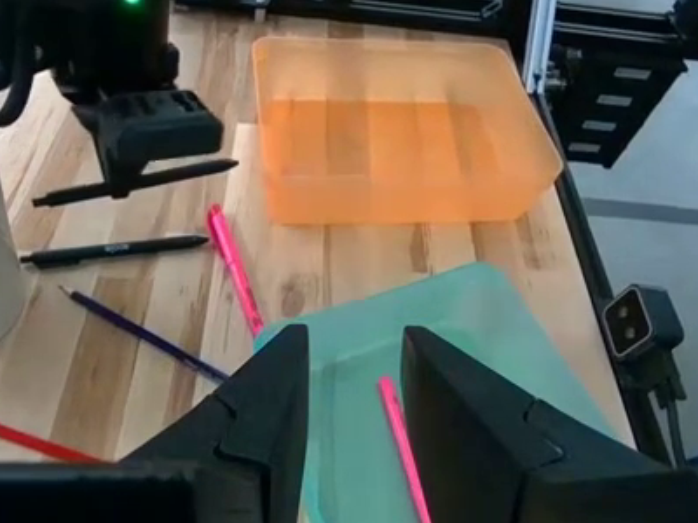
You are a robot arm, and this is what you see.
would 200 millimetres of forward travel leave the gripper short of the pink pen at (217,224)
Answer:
Yes.
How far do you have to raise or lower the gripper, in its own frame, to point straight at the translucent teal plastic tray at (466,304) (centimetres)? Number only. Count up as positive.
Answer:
-12.6
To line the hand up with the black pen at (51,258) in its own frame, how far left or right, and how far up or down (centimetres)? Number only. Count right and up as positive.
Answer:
-21.6, -9.7
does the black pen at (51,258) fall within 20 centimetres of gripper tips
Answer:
No.
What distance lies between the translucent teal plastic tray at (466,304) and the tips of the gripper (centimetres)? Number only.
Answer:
33.8
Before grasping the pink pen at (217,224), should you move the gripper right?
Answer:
No.
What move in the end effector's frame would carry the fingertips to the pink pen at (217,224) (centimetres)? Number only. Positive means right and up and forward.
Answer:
-9.1, -8.1, 35.7
